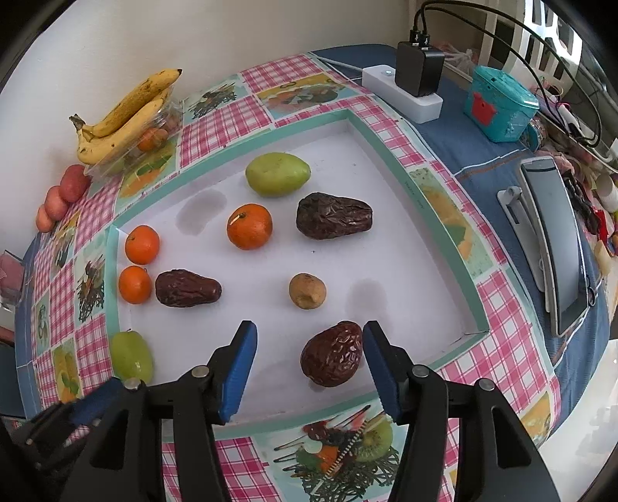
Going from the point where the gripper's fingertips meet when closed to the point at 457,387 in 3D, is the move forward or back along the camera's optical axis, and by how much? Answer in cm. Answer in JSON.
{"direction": "back", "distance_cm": 6.2}

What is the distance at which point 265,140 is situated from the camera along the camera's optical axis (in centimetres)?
18.9

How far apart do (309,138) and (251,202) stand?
8.3 centimetres

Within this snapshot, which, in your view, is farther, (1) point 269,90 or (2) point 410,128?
(1) point 269,90

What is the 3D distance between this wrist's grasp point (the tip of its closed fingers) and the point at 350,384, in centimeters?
4.9

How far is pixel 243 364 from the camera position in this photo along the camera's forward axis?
8.8cm

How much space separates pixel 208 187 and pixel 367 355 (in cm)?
20.1

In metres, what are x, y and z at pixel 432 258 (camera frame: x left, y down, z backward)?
(-0.090, -0.005, -0.154)

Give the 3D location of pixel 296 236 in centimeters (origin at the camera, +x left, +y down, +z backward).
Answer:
(0.8, -2.2, -17.5)

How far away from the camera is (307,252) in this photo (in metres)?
0.169

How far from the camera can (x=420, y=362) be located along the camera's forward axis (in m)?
0.134

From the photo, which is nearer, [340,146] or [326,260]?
[326,260]

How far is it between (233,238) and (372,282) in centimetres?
10.0

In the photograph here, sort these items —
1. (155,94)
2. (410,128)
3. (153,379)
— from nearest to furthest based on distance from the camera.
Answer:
(153,379) → (410,128) → (155,94)

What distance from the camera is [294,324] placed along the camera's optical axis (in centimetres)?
15.4

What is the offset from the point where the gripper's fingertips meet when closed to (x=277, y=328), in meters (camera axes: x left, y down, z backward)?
(0.022, 0.006, -0.026)

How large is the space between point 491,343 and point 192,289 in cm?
21.9

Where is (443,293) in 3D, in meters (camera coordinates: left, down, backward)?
(-0.094, 0.020, -0.146)

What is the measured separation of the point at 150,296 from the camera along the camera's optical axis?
17.8 cm

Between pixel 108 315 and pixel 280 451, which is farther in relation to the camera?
pixel 108 315

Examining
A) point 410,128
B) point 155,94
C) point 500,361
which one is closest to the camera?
point 500,361

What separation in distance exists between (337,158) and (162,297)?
7.18 inches

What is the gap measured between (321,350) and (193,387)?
0.075 metres

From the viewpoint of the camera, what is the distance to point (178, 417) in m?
0.052

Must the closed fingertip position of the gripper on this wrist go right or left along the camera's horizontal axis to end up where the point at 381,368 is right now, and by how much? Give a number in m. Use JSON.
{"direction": "right", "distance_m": 0.027}

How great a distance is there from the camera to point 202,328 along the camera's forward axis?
162 mm

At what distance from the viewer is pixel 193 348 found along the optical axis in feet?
0.518
